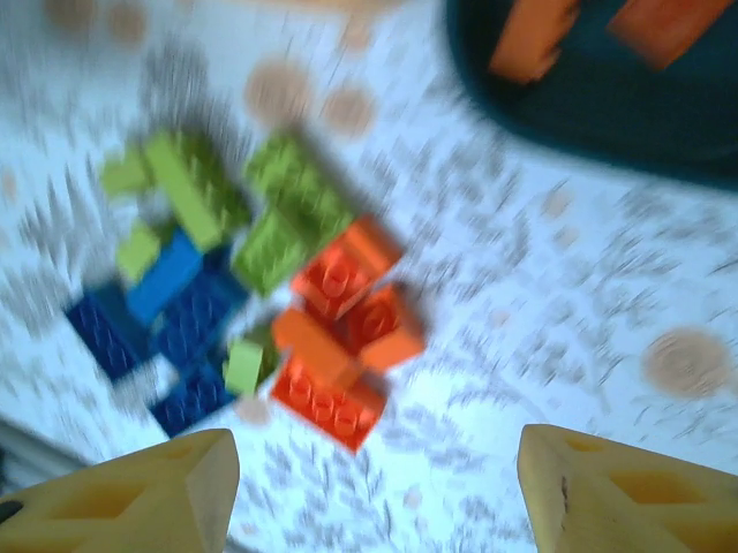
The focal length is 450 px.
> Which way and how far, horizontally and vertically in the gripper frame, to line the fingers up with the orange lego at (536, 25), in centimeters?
The in-plane displacement from the gripper axis to the orange lego at (536, 25) amounts to 6.8 centimeters right and 8.8 centimeters up.
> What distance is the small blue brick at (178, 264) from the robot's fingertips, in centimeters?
It measures 20.0 centimeters.
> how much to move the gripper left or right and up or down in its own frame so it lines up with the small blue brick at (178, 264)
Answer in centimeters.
Move the gripper 11.0 centimeters left and 3.0 centimeters down.
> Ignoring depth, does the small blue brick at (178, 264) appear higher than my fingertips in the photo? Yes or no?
Yes.
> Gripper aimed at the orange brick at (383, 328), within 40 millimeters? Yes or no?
No.
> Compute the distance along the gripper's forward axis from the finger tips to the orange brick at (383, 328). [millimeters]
Something like 135 millimeters.
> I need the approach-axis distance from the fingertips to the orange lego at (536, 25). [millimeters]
140 millimeters.
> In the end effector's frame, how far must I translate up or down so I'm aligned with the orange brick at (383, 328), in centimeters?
In the end effector's frame, the vertical correction needed to align with the orange brick at (383, 328) is 5.5 centimeters down.
